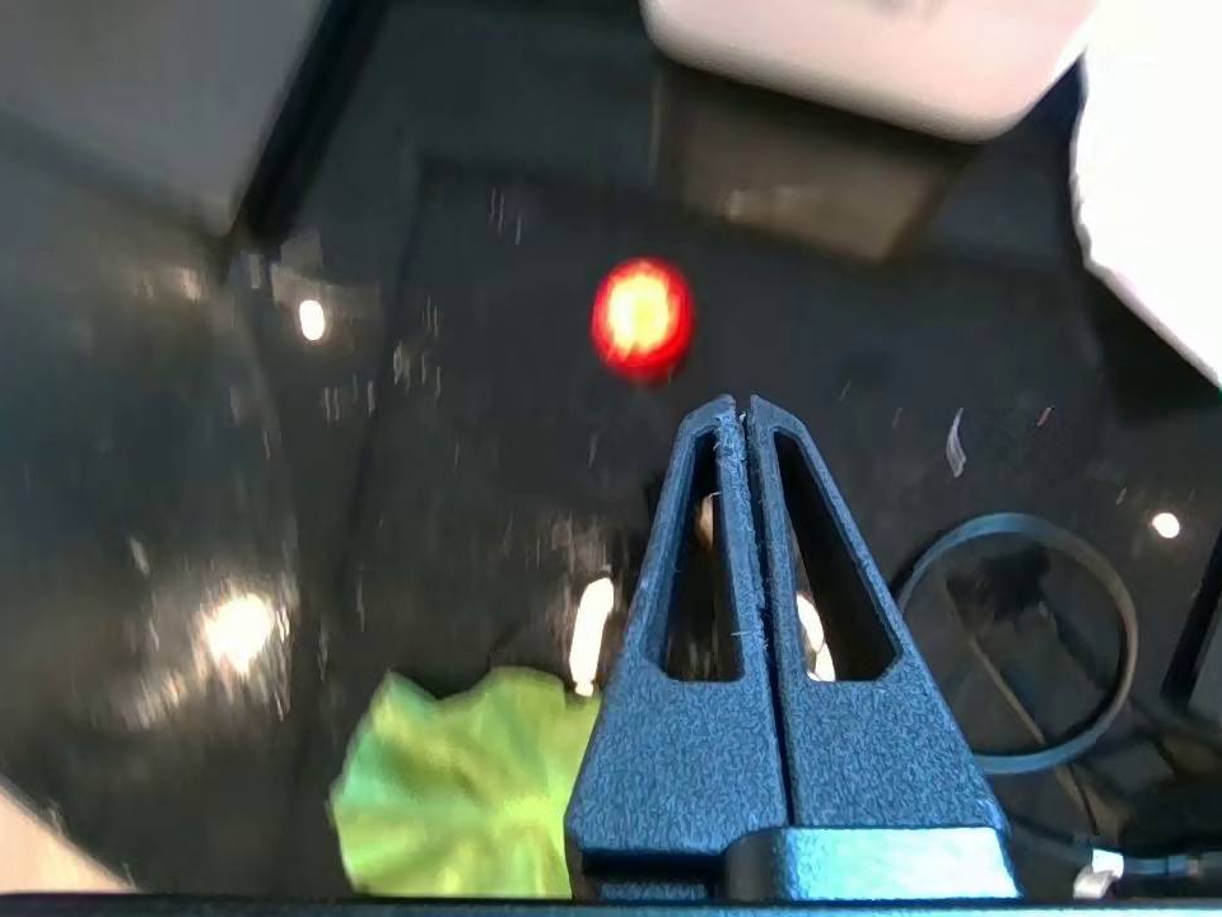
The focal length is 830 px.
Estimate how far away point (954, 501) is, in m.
0.30
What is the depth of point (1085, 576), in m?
0.30
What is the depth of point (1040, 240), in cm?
30.8
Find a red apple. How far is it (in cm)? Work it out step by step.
Location: (642, 317)
Endpoints: (591, 320), (693, 320)
Size in pixels = 693 - 591 = 102 px
Real size ≈ 3.7 cm
Distance = focal length * real size / size in pixels = 830 * 3.7 / 102 = 30.1 cm
